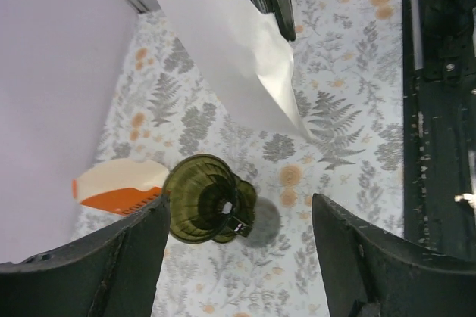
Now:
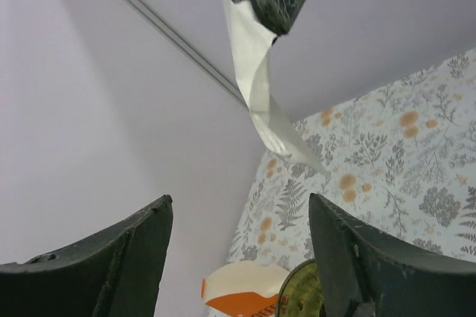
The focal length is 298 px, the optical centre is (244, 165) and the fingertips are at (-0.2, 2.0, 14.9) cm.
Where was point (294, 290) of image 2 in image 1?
[176, 184]
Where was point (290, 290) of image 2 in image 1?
[172, 184]
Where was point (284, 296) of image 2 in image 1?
[167, 190]
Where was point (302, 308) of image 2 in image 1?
[183, 198]
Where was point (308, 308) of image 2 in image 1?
[189, 197]
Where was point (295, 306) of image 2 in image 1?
[177, 197]
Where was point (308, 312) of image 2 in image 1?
[189, 201]
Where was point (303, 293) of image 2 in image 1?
[184, 185]
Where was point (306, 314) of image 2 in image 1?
[187, 202]
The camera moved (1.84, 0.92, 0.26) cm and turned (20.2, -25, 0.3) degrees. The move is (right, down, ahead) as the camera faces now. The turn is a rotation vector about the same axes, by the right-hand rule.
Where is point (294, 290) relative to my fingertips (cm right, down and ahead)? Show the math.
Match in image 1: (176, 184)
Lens distortion: small
Without the rotation = (176, 184) rotated by (-20.2, 25, -0.3) degrees = (310, 298)
Disparity in x = 310 - 294 = 16 px
Pixels from centre = 310 - 244 = 66 px
Depth = (focal length * move right - pixels from centre * move ahead) / disparity = (298 * 1.84 - 66 * 0.26) / 16 = (548.32 - 17.16) / 16 = 531.16 / 16 = 33.2 cm
Right of the camera ~ 5.7 cm
Down from the camera ~ 14.2 cm
From the fingertips = (right, down, depth) - fingertips = (5.7, 14.2, 33.2) - (-0.2, 2.0, 14.9) = (5.9, 12.2, 18.3) cm
Would closing now pinch that exact spot? no
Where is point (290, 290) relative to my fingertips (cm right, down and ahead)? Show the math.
Match in image 1: (172, 184)
Lens distortion: small, but the shift is too small to rely on once the turn is undone
Depth ~ 34.1 cm
Right of the camera ~ 5.4 cm
Down from the camera ~ 14.5 cm
From the fingertips = (right, down, depth) - fingertips = (5.4, 14.5, 34.1) - (-0.2, 2.0, 14.9) = (5.6, 12.5, 19.2) cm
Would closing now pinch that exact spot? no
